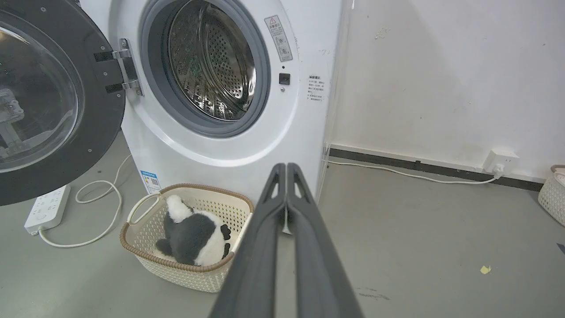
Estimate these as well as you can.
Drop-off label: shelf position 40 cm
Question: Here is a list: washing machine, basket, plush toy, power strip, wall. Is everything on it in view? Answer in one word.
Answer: Yes

Question: How far away from the viewer does the spot at pixel (476, 163) sit? Measure in inches. No need to be exact. Answer in a sentence.
Answer: From the lens, the spot at pixel (476, 163) is about 35 inches away.

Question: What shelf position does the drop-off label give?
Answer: The label gives a shelf position of 40 cm.

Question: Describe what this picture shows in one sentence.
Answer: A robot gripper points toward a white front-loading washing machine with its door open, next to a woven-look basket holding a black, grey and white plush item.

Question: Of the spot at pixel (206, 269) and the spot at pixel (337, 179), which is a longer way from the camera? Answer in a sentence.
Answer: Comparing the spot at pixel (337, 179) and the spot at pixel (206, 269), the more distant object is the spot at pixel (337, 179).

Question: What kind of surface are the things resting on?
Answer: A plain grey floor

Question: From where the camera stands, is the spot at pixel (118, 184) or the point located at (47, 210) closer? Answer in a sentence.
Answer: The spot at pixel (118, 184) and the point located at (47, 210) differ in depth, and the closer of them is the point located at (47, 210).

Question: How far off is the spot at pixel (302, 161) from whoever took this picture? Measure in inches. No need to be exact. Answer in a sentence.
Answer: The z-distance from the camera to the spot at pixel (302, 161) is 20 inches.

